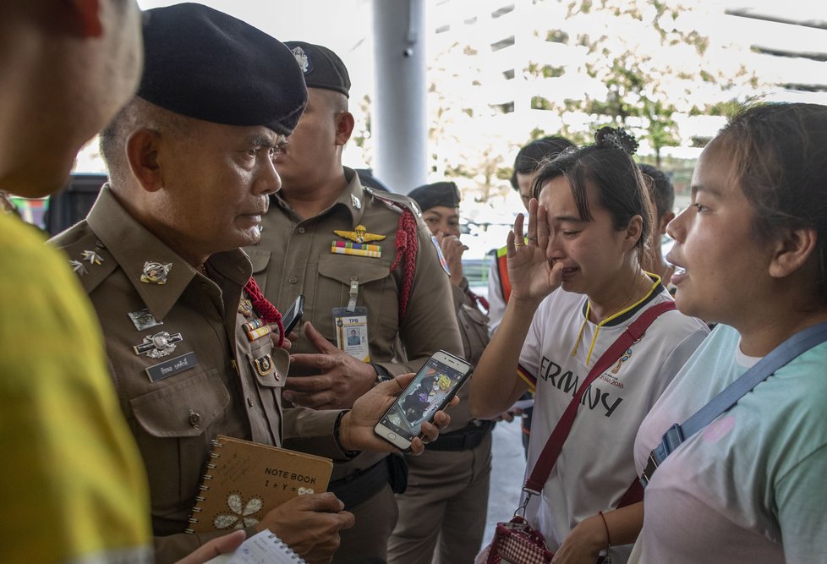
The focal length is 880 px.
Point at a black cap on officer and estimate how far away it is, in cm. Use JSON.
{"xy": [320, 67], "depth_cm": 146.5}
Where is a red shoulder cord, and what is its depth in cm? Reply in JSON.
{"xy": [409, 254], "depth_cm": 147.1}
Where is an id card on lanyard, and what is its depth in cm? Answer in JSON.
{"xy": [353, 331], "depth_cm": 143.1}
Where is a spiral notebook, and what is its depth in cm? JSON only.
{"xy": [252, 484], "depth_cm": 105.4}
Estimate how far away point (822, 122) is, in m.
0.991
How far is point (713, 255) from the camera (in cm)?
103.4
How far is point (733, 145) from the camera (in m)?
1.037
